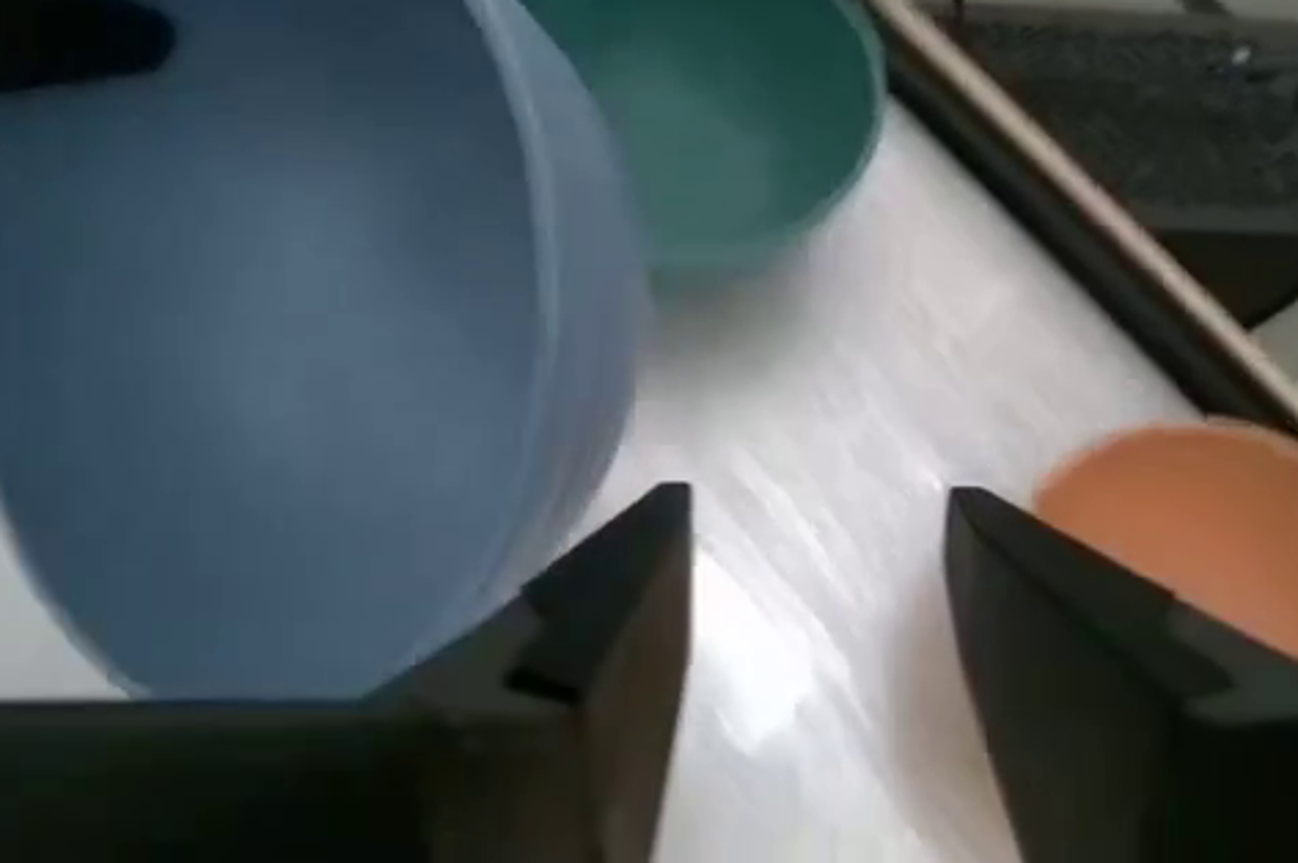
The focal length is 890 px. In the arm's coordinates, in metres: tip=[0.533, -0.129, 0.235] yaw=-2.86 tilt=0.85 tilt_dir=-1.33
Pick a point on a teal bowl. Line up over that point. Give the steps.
Teal bowl: pixel (713, 34)
Spot straight below the gripper: (726, 729)
Error right in the image ≈ -0.008 m
Error up in the image ≈ 0.280 m
Image right, in the arm's axes = (cos(yaw), sin(yaw)) = (cos(-2.86), sin(-2.86)) = (-0.961, -0.278)
Image up, in the arm's axes = (-sin(yaw), cos(yaw)) = (0.278, -0.961)
Move = error right × image right + error up × image up = -0.008 × (-0.961, -0.278) + 0.280 × (0.278, -0.961) = (0.086, -0.267) m
Target = tip + move = (0.533, -0.129) + (0.086, -0.267) = (0.619, -0.396) m
Length of the move = √(0.086² + (-0.267)²) = 0.281 m
Lined up already (within 0.02 m)? 0.281 ≥ 0.02, so no
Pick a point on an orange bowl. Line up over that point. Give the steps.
Orange bowl: pixel (1208, 504)
Spot straight below the gripper: (726, 729)
Error right in the image ≈ 0.175 m
Error up in the image ≈ 0.074 m
Image right, in the arm's axes = (cos(yaw), sin(yaw)) = (cos(-2.86), sin(-2.86)) = (-0.961, -0.278)
Image up, in the arm's axes = (-sin(yaw), cos(yaw)) = (0.278, -0.961)
Move = error right × image right + error up × image up = 0.175 × (-0.961, -0.278) + 0.074 × (0.278, -0.961) = (-0.148, -0.120) m
Target = tip + move = (0.533, -0.129) + (-0.148, -0.120) = (0.385, -0.249) m
Length of the move = √((-0.148)² + (-0.120)²) = 0.191 m
Lined up already (within 0.02 m)? 0.191 ≥ 0.02, so no
